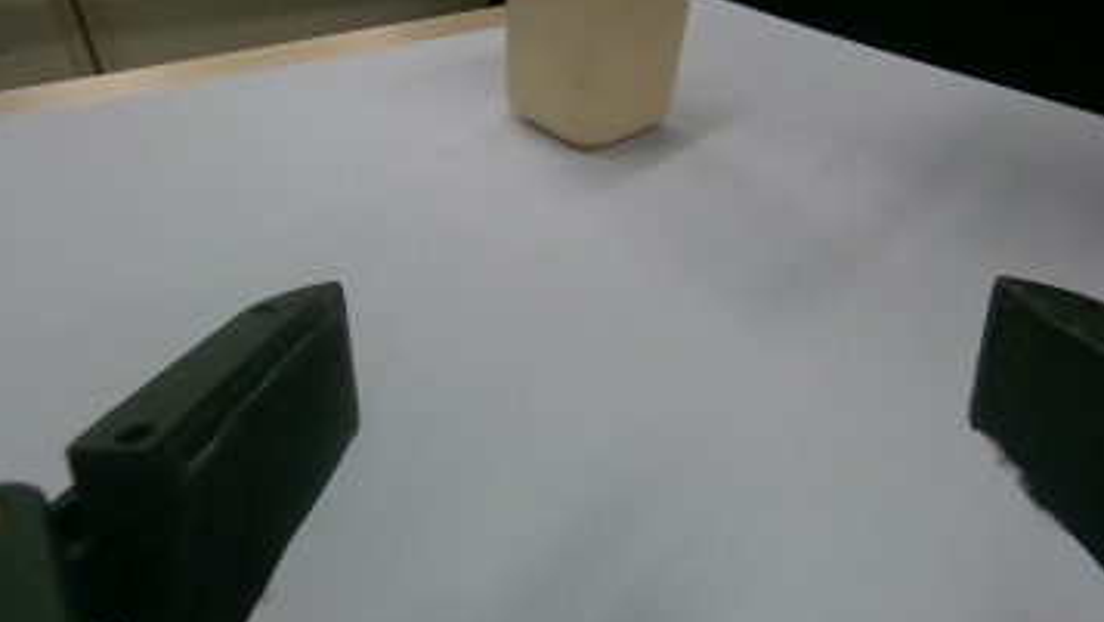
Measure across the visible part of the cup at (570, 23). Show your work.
Real span ≈ 10.0 cm
Edge pixels: (505, 13), (682, 41)
Span in the image = √((682 − 505)² + (41 − 13)²) = 179 px
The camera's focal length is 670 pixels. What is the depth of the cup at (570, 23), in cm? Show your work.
Distance = focal length × real span ÷ span in the image = 670 × 10.0 ÷ 179 = 37.4 cm
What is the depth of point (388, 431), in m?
0.214
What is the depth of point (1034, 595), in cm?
19.0
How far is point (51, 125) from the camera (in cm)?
34.8
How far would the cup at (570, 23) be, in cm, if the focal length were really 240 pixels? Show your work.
Distance = focal length × real span ÷ span in the image = 240 × 10.0 ÷ 179 = 13.4 cm
